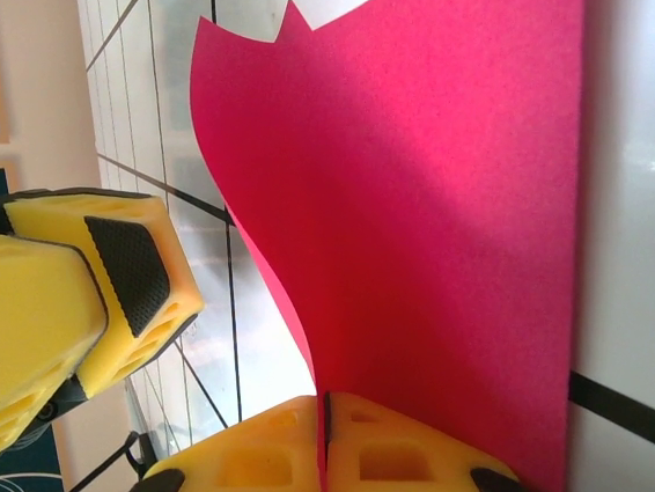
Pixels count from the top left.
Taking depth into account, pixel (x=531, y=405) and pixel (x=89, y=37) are 21.8 in apart.
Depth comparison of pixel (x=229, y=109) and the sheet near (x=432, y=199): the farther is pixel (x=229, y=109).
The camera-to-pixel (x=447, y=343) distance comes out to 2.9 in.
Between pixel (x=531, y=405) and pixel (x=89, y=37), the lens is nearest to pixel (x=531, y=405).
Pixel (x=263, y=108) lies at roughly 4.6 in from the camera.
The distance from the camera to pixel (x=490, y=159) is 2.4 in.
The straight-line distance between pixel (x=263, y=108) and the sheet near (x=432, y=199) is 2.5 in.
